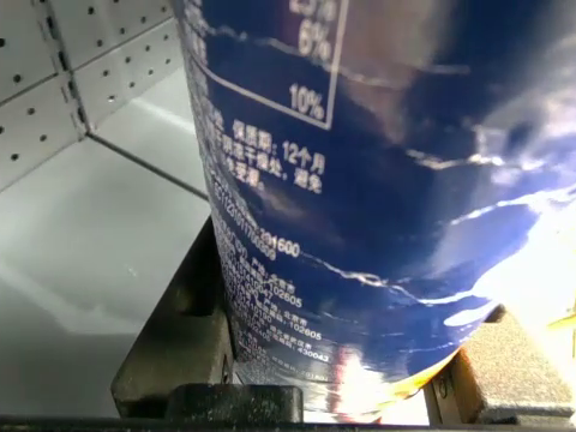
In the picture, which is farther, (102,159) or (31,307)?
(102,159)

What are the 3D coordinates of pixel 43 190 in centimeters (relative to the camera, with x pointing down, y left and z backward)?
(-1.8, 17.1, -27.3)

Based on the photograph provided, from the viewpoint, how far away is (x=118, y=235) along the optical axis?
26.4 cm

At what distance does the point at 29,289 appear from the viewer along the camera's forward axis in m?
0.23

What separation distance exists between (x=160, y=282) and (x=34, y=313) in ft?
0.23

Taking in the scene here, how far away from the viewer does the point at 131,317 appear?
230mm

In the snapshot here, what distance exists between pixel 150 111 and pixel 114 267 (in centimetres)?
15.3

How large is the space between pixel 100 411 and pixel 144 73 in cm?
26.7

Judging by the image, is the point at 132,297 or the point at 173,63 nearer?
the point at 132,297

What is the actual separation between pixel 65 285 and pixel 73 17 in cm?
17.3

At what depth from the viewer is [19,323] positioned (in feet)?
0.71

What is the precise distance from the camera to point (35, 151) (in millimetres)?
279

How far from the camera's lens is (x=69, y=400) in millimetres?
200

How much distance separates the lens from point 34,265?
0.24 m

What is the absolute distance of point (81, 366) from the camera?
210 millimetres

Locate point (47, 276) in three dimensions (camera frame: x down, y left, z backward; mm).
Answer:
(37, 146, -237)

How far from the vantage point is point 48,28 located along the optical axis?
0.24 m

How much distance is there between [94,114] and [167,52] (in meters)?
0.09

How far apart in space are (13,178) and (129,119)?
0.10 m

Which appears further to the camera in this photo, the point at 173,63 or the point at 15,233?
the point at 173,63

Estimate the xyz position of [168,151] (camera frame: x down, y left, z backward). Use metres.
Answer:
(-0.051, 0.095, -0.315)
